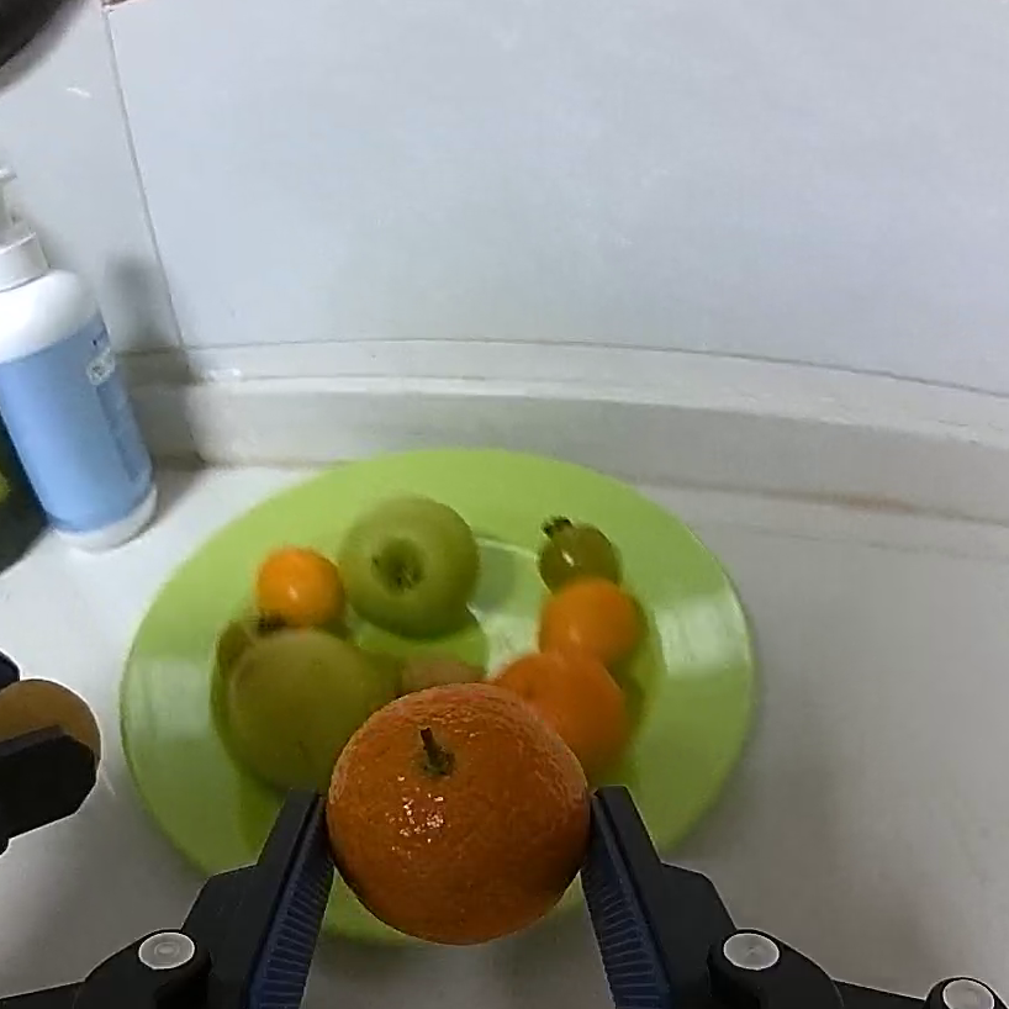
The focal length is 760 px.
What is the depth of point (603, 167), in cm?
26.4
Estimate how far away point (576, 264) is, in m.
0.297
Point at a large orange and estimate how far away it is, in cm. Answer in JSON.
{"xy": [459, 813], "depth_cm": 10.1}
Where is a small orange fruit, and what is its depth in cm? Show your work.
Location: (300, 586)
Edges: (254, 587), (343, 587)
Apparent size = 343 - 254 = 89 px
Physical size ≈ 3.4 cm
Distance from the camera = focal length * physical size / apparent size = 760 * 3.4 / 89 = 29.0 cm
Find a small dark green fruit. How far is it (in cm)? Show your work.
Location: (577, 551)
Edges: (538, 556), (614, 547)
Apparent size = sqrt((614 - 538)^2 + (556 - 547)^2) = 77 px
Physical size ≈ 2.8 cm
Distance from the camera = focal length * physical size / apparent size = 760 * 2.8 / 77 = 27.6 cm
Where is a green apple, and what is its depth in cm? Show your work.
Location: (408, 561)
Edges: (339, 543), (474, 585)
Apparent size = sqrt((474 - 339)^2 + (585 - 543)^2) = 141 px
Physical size ≈ 4.9 cm
Distance from the camera = focal length * physical size / apparent size = 760 * 4.9 / 141 = 26.4 cm
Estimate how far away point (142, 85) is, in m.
0.265
